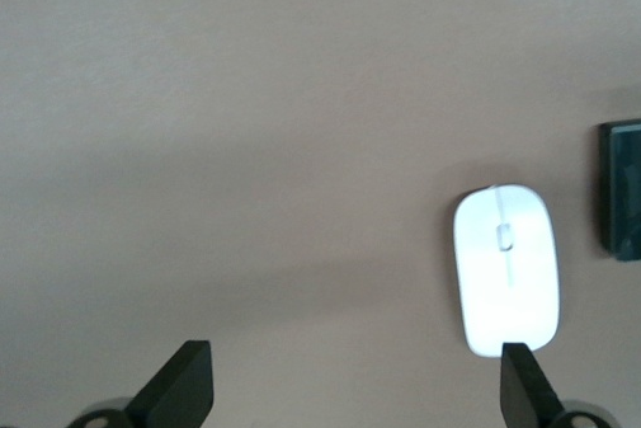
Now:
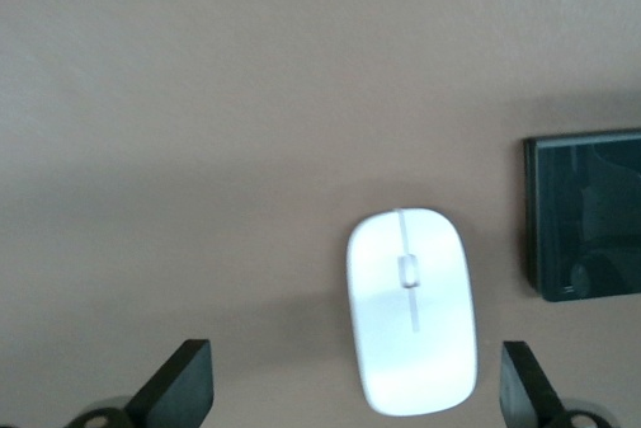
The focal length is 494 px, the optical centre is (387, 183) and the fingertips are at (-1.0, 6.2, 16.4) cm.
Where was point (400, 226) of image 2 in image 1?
[497, 200]
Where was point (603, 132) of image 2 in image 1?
out of view
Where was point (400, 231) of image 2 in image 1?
[497, 205]
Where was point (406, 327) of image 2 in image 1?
[503, 282]
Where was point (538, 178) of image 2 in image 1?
[613, 158]
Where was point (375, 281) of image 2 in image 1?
[476, 246]
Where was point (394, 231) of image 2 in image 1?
[492, 205]
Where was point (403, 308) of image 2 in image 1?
[500, 267]
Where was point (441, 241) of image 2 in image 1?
[531, 212]
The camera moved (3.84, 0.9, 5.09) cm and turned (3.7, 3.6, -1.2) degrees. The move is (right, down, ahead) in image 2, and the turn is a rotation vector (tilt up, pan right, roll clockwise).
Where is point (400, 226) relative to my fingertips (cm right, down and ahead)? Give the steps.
In image 1: (497, 200)
Lens distortion: small
Corrected for the turn = (497, 200) rotated by (-3.7, -3.6, 1.2) degrees = (465, 234)
Shift in x = 465 - 400 = 65 px
Pixels from centre = 465 - 387 = 78 px
Depth = (focal length * move right - pixels from centre * move ahead) / shift = (494 * 3.84 - 78 * 5.09) / 65 = (1896.96 - 397.02) / 65 = 1499.94 / 65 = 23.1 cm
Right of the camera = (x - centre x) * depth / focal length = (400 - 387) * 23.1 / 494 = 0.6 cm
Down from the camera = (y - centre y) * depth / focal length = (226 - 183) * 23.1 / 494 = 2.0 cm
Offset = (right, down, depth) - fingertips = (0.6, 2.0, 23.1) - (-1.0, 6.2, 16.4) = (1.6, -4.2, 6.7) cm
Between the fingers? no
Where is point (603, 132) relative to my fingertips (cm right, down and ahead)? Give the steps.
In image 1: out of view, so can't triangulate
Depth ~ 24.1 cm
Right of the camera = (x - centre x) * depth / focal length = (603 - 387) * 24.1 / 494 = 10.5 cm
Down from the camera = (y - centre y) * depth / focal length = (132 - 183) * 24.1 / 494 = -2.5 cm
Offset = (right, down, depth) - fingertips = (10.5, -2.5, 24.1) - (-1.0, 6.2, 16.4) = (11.5, -8.7, 7.7) cm
Between the fingers? no
